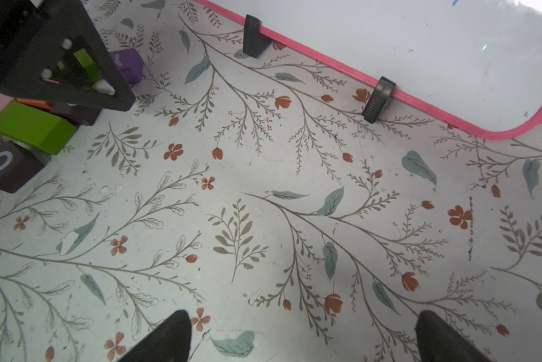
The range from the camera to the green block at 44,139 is 19.7 cm.
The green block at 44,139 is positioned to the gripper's left.
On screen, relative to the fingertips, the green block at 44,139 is higher.
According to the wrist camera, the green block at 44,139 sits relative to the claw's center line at 3.8 cm up.
